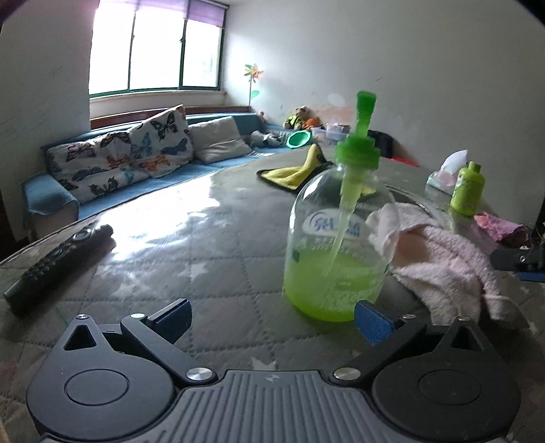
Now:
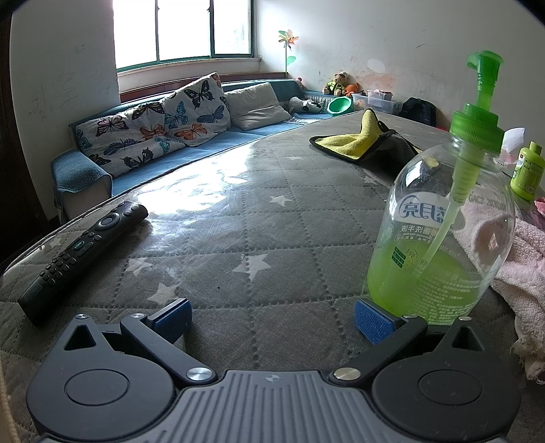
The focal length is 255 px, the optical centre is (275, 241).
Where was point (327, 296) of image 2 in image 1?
[251, 293]
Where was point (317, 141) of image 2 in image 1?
[263, 174]
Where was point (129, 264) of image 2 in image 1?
[97, 270]
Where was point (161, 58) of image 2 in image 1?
[131, 87]
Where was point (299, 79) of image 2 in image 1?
[261, 113]
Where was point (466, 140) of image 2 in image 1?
[347, 163]
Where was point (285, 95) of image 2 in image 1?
[247, 129]
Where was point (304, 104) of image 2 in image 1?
[264, 138]
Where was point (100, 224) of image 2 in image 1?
[75, 237]
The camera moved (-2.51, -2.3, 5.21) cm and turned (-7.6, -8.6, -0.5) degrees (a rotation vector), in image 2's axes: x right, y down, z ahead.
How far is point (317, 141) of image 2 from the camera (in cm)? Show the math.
Match in image 1: (263, 174)
Lens distortion: too large to triangulate
Depth: about 45.1 cm
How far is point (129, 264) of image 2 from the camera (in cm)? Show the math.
Match in image 1: (97, 270)
Lens distortion: too large to triangulate
Depth: about 19.6 cm
